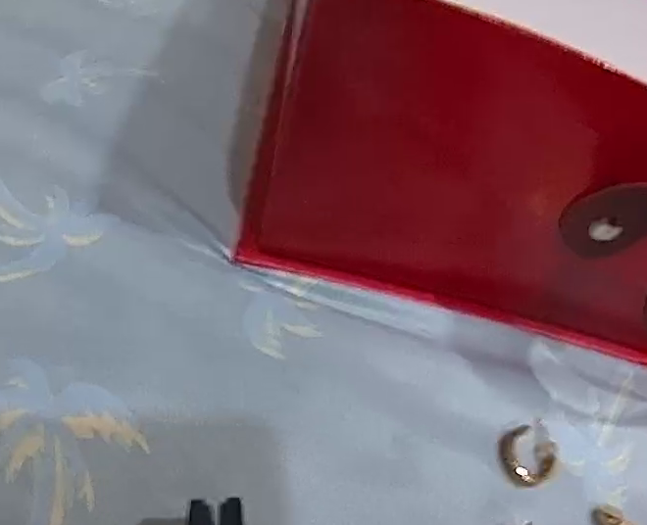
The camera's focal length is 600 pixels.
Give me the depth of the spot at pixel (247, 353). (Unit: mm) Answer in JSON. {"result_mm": 156}
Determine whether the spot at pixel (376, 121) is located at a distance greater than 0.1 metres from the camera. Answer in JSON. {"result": true}
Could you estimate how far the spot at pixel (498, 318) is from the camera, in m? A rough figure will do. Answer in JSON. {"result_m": 0.19}
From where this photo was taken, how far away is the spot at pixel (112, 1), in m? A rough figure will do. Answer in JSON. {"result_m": 0.28}
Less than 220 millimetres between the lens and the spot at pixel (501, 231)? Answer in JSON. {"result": true}
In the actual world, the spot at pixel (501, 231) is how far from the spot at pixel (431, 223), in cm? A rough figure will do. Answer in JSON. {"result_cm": 2}
